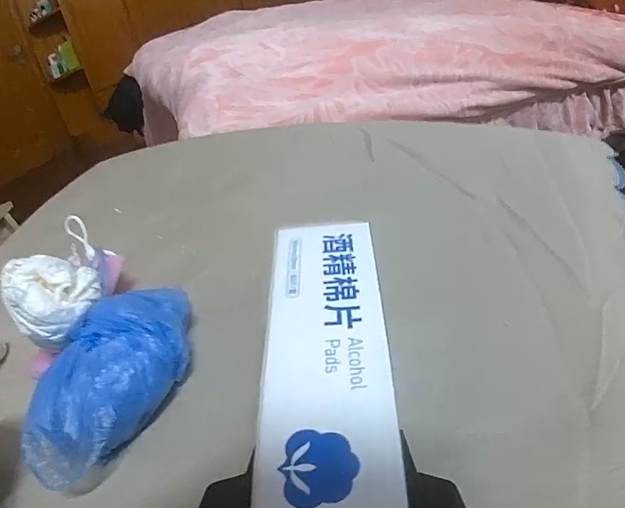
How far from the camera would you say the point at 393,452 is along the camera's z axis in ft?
0.264

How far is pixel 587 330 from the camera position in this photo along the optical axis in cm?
15.5

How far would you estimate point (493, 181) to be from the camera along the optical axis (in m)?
0.262

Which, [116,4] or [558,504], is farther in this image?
[116,4]

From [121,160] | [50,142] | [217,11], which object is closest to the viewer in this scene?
[121,160]

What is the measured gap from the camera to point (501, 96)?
63.3 cm

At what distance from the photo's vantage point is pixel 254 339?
0.196 metres

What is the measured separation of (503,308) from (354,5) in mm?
1540

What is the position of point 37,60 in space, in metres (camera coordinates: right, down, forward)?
(-1.997, -1.525, 2.534)

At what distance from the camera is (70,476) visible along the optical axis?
0.444 ft

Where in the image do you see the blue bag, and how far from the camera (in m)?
(110, 380), 0.155 m

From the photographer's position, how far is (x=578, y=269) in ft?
0.606

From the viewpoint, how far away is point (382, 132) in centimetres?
35.4

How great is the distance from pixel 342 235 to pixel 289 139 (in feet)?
0.883

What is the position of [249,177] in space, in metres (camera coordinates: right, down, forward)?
(-0.049, -0.061, 0.341)

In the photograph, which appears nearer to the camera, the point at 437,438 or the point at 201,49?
the point at 437,438

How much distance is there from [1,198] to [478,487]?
3801 mm

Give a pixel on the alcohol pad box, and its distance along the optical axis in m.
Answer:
[327, 387], 0.095 m

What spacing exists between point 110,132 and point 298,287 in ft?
10.827
